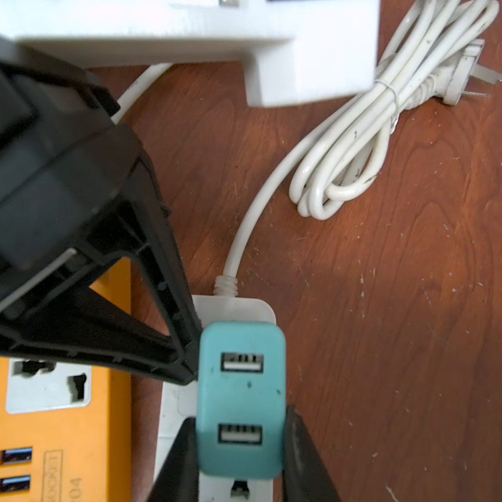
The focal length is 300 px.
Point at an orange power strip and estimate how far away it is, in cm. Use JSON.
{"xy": [57, 455], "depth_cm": 11.9}
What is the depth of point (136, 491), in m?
0.14
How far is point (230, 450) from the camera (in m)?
0.08
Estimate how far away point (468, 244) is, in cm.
18.8
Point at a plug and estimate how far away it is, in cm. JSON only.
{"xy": [242, 349], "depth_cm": 8.5}
